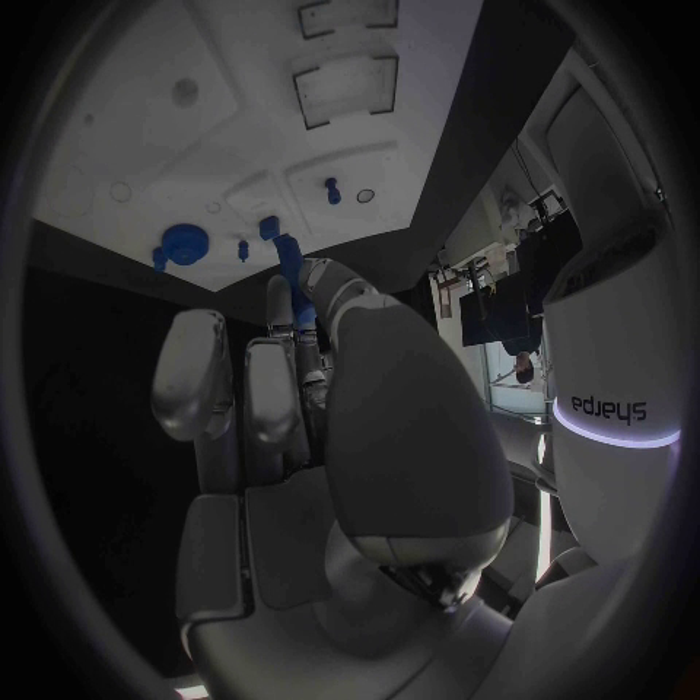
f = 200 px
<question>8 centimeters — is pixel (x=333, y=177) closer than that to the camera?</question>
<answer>nope</answer>
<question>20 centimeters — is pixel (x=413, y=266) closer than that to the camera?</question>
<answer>nope</answer>
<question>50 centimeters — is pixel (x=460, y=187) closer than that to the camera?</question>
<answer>yep</answer>
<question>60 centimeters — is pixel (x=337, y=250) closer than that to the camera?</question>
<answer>yep</answer>
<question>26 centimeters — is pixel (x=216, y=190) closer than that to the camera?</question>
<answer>yep</answer>
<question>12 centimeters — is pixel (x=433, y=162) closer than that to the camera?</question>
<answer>nope</answer>
